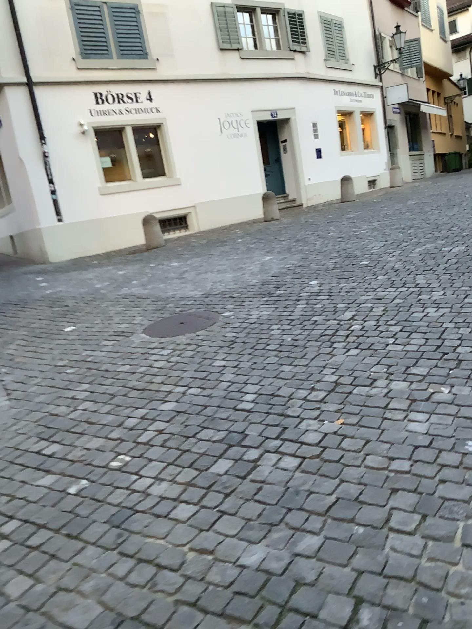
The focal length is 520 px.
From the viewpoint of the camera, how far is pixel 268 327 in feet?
14.3

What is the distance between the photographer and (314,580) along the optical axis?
5.60 feet

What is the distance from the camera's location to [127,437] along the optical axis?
296 centimetres

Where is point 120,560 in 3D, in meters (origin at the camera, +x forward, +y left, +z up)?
(1.99, 0.43, -0.96)

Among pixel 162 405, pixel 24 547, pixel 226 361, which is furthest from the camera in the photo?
pixel 226 361

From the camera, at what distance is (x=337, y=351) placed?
140 inches

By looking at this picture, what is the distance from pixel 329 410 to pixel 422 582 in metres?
1.23

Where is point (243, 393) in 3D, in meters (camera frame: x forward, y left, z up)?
(3.24, -0.05, -0.53)

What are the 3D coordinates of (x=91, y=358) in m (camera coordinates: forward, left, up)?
(4.46, 1.22, -0.43)

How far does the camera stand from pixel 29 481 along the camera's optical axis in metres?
2.71

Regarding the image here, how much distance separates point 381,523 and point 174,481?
3.17 feet

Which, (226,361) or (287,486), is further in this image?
(226,361)

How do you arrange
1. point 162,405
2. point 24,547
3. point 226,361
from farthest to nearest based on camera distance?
1. point 226,361
2. point 162,405
3. point 24,547

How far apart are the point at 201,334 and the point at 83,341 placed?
1.24 metres

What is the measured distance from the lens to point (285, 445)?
2553mm

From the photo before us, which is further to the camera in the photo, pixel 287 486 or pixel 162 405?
pixel 162 405

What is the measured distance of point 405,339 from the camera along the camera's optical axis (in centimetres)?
354

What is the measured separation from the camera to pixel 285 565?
180 centimetres

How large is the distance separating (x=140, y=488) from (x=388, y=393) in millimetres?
1398

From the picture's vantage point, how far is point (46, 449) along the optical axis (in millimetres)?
3012

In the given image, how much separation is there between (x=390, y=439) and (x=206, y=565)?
1031 mm

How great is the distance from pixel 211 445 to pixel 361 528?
99cm
